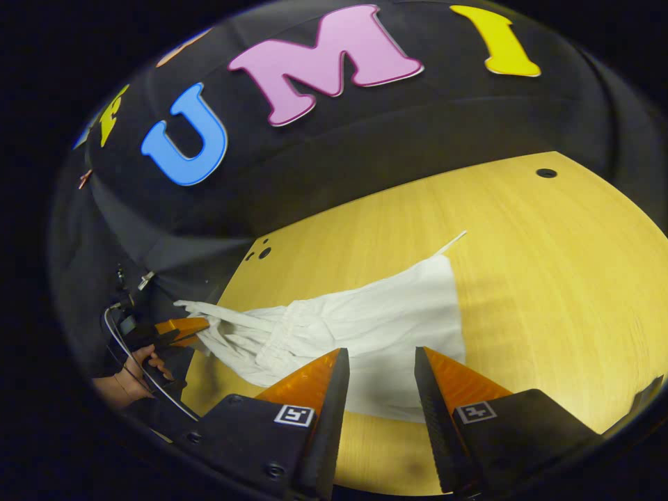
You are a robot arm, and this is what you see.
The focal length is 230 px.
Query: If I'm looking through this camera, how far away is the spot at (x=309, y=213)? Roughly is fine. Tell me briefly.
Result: Looks like 0.75 m.
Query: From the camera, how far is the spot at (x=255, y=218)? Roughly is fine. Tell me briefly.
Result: 0.77 m, roughly.
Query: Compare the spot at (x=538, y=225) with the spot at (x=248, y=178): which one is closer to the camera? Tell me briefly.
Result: The spot at (x=538, y=225), by the look of it.
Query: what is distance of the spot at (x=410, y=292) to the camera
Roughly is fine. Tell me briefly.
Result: The camera is 0.31 m from the spot at (x=410, y=292).
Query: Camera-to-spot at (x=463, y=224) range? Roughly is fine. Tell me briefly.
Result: 0.38 m, roughly.
